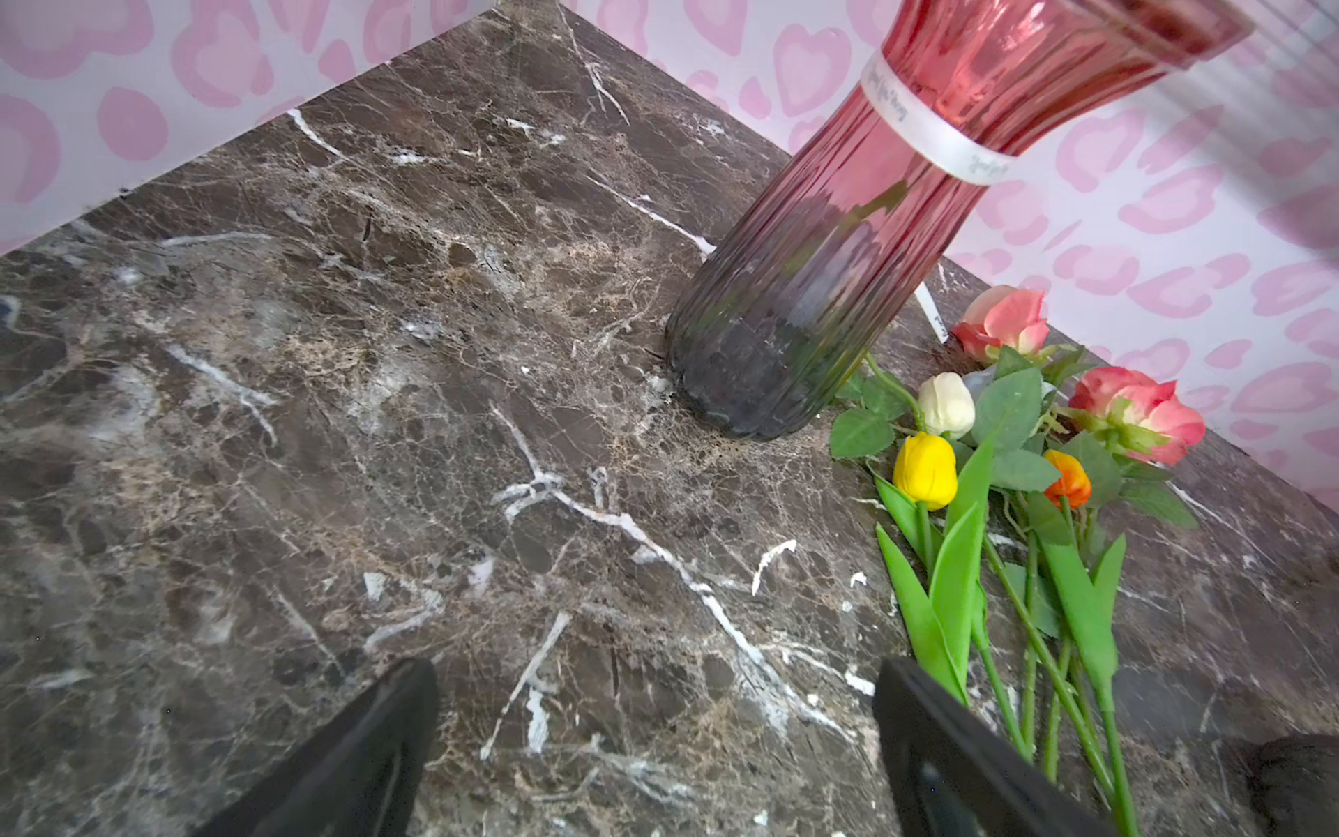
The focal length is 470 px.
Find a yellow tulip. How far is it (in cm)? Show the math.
Position in the image: (927, 463)
Opposite edges: (913, 500), (944, 439)
Span in pixels = sqrt((944 - 913)**2 + (500 - 439)**2) = 68 px
Actual span ~ 4.1 cm
Distance from the camera = focal length * actual span / span in pixels = 470 * 4.1 / 68 = 28.3 cm
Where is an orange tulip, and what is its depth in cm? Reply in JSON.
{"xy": [1071, 486], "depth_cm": 32.3}
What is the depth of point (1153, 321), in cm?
49.6
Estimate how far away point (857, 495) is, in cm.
29.4
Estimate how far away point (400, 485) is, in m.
0.20
